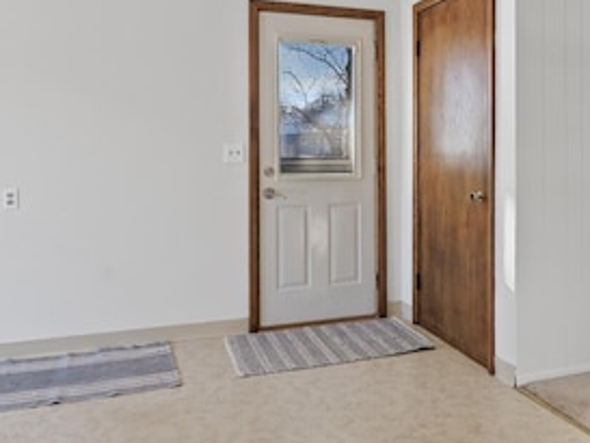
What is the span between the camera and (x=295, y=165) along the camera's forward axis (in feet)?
13.0

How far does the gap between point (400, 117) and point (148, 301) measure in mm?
2069

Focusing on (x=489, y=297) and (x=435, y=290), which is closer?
(x=489, y=297)

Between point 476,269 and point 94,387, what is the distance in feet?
6.89

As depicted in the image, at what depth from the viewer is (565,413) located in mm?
2736

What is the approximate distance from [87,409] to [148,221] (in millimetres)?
1175

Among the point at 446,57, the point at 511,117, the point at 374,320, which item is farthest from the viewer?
the point at 374,320

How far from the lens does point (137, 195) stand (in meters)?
3.69

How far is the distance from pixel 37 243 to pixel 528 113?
2820 millimetres

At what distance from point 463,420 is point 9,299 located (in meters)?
2.57

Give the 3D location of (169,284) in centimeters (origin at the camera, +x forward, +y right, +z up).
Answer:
(380, -77, -37)

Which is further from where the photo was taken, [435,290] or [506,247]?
[435,290]

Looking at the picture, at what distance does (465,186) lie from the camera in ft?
11.0

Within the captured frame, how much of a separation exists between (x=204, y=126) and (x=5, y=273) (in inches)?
55.7

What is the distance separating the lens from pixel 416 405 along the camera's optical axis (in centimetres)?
289

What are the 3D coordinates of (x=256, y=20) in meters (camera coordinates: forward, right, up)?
(3.73, -0.24, 1.31)

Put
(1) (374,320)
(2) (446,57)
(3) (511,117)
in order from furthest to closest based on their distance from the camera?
1. (1) (374,320)
2. (2) (446,57)
3. (3) (511,117)

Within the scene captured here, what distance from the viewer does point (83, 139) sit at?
356 cm

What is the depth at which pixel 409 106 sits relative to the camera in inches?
156

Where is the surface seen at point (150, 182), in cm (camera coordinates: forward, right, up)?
(370, -88, 26)

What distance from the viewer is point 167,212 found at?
3.75m

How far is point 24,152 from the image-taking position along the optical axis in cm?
349

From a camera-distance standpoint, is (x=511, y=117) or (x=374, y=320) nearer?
(x=511, y=117)
